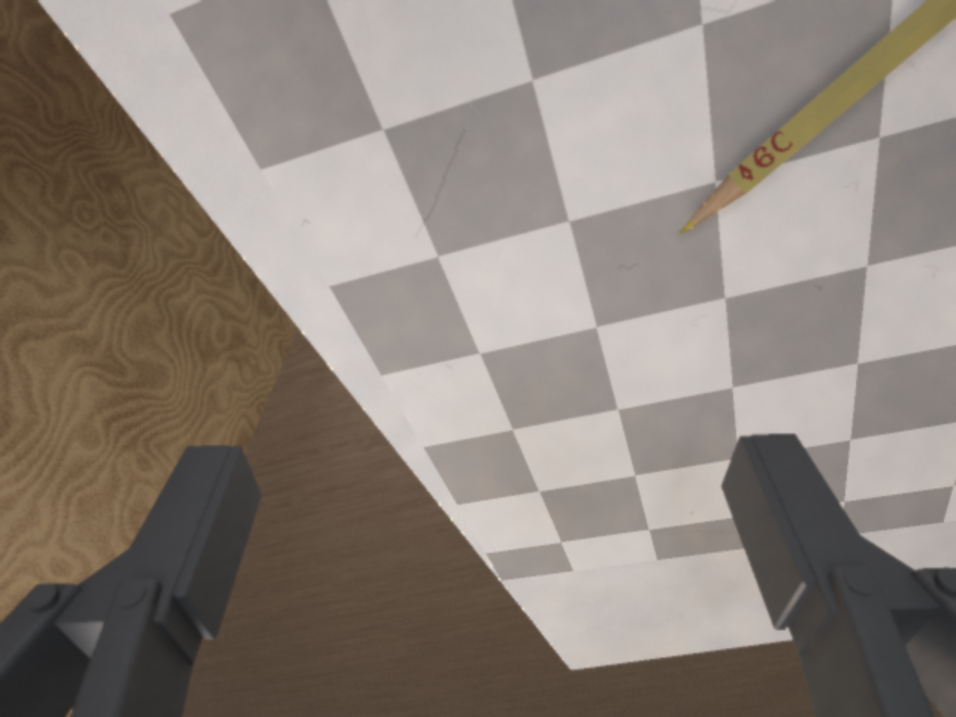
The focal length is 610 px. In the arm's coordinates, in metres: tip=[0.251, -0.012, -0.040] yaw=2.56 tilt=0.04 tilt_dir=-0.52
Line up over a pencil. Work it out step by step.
Pencil: at (829, 103)
Spot straight below the gripper: (494, 306)
Offset right in the image ≈ 0.073 m
Offset up in the image ≈ 0.060 m
Image right, in the arm's axes = (cos(yaw), sin(yaw)) = (cos(2.56), sin(2.56)) = (-0.836, 0.549)
Image up, in the arm's axes = (-sin(yaw), cos(yaw)) = (-0.549, -0.836)
Move = offset right * image right + offset up * image up = 0.073 * (-0.836, 0.549) + 0.060 * (-0.549, -0.836) = (-0.094, -0.010) m
New position = tip + move = (0.251, -0.012) + (-0.094, -0.010) = (0.157, -0.022) m
Length of the move = sqrt((-0.094)^2 + (-0.010)^2) = 0.095 m
Already lined up (within 0.02 m)? 0.095 >= 0.02, so no
